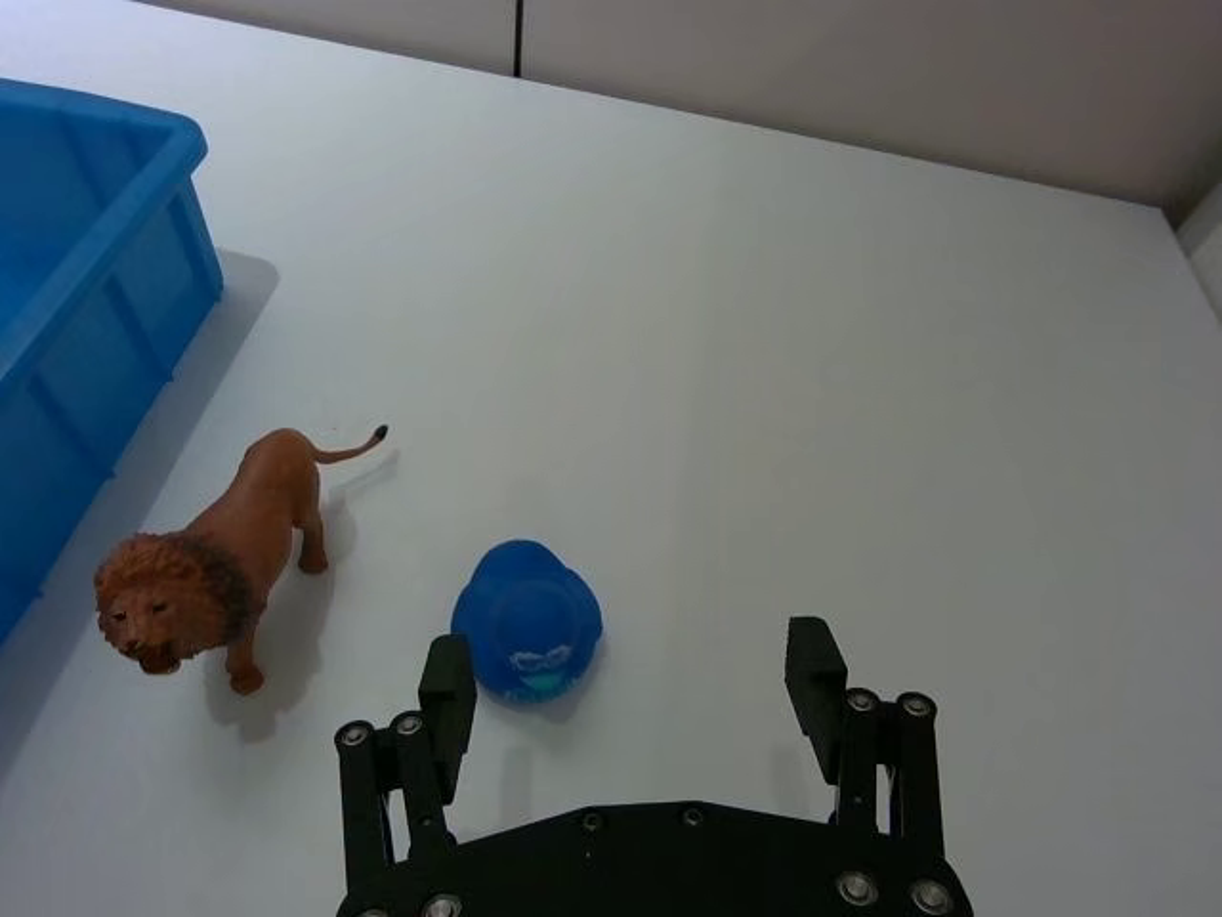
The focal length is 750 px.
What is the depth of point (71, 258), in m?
0.23
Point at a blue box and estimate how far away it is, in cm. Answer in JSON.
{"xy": [107, 256], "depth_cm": 23.6}
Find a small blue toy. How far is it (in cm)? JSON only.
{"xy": [527, 616], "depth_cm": 21.6}
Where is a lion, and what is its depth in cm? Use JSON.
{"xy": [180, 593], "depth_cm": 17.9}
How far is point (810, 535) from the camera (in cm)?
29.2
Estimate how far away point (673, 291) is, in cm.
36.5
